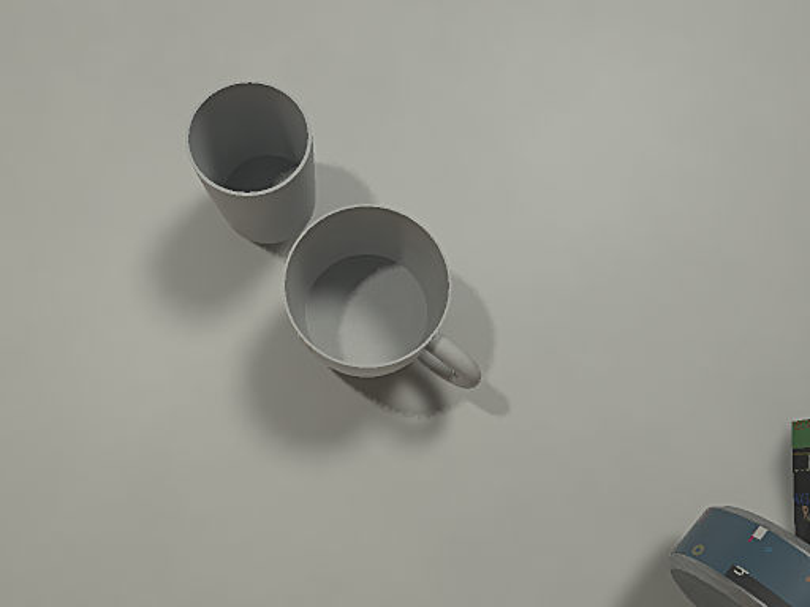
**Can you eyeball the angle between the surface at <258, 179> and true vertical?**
about 90 degrees

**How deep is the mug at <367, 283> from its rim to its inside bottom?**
about 57 mm

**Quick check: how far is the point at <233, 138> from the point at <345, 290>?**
about 90 mm

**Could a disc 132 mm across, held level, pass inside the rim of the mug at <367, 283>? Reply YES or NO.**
NO

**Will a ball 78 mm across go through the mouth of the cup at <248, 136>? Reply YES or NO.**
NO

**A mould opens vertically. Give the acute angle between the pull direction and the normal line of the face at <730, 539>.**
about 62 degrees

